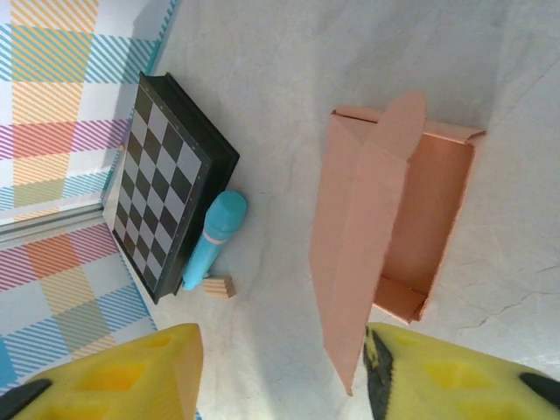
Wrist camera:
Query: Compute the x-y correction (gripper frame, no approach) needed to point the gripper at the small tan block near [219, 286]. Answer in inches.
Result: left: 3.4 in and down: 9.9 in
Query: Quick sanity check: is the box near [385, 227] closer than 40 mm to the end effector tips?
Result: no
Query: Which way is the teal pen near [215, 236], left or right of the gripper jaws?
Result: left
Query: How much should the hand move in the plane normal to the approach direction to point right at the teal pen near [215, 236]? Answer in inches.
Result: left: 3.1 in and down: 5.9 in
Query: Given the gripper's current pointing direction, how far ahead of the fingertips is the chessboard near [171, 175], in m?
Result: 0.374 m
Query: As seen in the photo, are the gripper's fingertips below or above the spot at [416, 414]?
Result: above
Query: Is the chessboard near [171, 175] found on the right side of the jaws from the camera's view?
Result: no
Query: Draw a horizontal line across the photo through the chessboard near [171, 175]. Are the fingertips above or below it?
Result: below
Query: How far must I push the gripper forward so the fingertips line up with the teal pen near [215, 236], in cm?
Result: 31.0 cm
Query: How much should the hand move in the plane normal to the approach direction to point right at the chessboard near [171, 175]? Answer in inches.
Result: left: 5.8 in and down: 3.6 in
